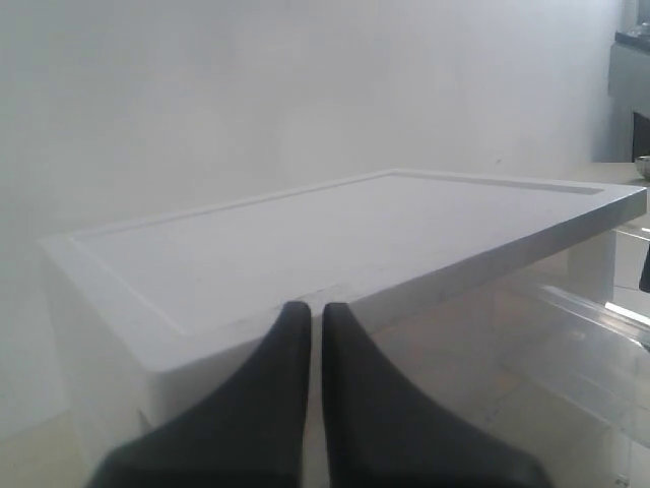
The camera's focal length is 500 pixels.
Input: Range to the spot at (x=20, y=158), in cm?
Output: approximately 47.9 centimetres
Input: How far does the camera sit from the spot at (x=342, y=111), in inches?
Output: approximately 30.4 inches
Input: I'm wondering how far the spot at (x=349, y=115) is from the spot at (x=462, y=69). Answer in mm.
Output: approximately 352 millimetres
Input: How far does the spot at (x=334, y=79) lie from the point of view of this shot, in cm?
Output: approximately 75.1 centimetres
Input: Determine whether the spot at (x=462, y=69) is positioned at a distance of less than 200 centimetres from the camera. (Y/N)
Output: Y
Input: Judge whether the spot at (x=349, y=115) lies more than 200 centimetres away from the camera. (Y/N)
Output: N
